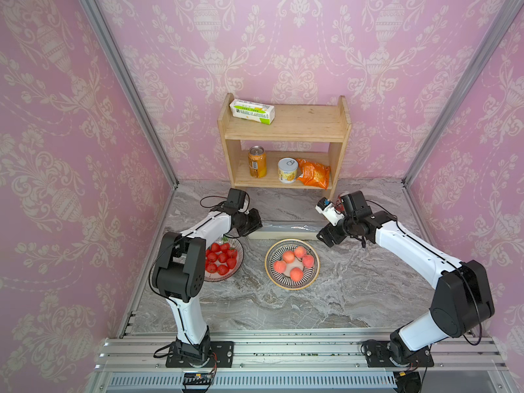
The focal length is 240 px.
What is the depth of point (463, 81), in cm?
86.8
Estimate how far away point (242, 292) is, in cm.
87.8
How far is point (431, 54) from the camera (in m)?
0.811
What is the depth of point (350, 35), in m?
0.770
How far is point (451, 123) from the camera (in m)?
0.963
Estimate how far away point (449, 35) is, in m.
0.767
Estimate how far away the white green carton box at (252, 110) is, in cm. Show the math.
Real size ≈ 15.5 cm
Edges: (229, 106), (275, 115)
Apparent size = √((275 − 229)² + (115 − 106)²) = 47 px
Distance from the camera = focal length × real size / apparent size = 240 × 15.5 / 47 = 79.1 cm
